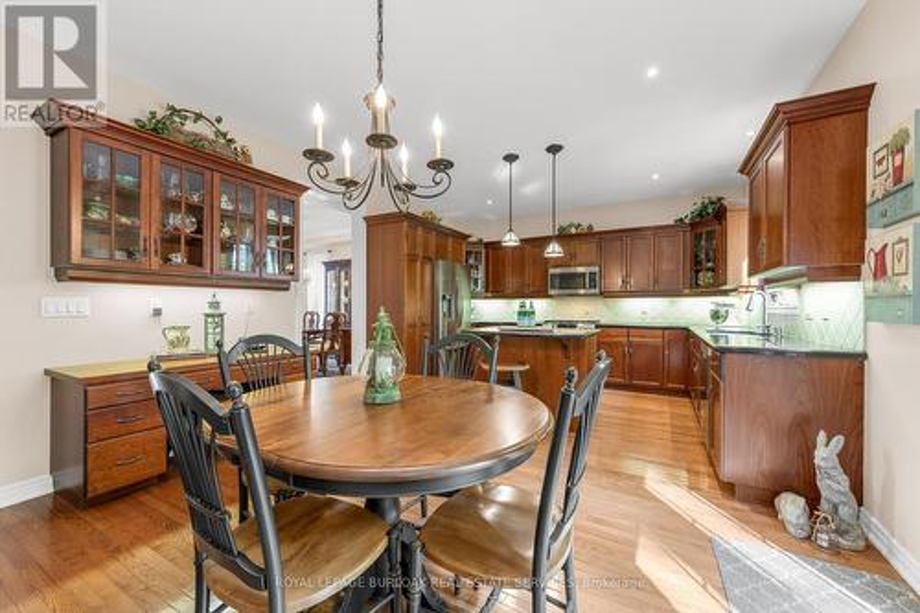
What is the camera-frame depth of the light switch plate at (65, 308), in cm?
248.8
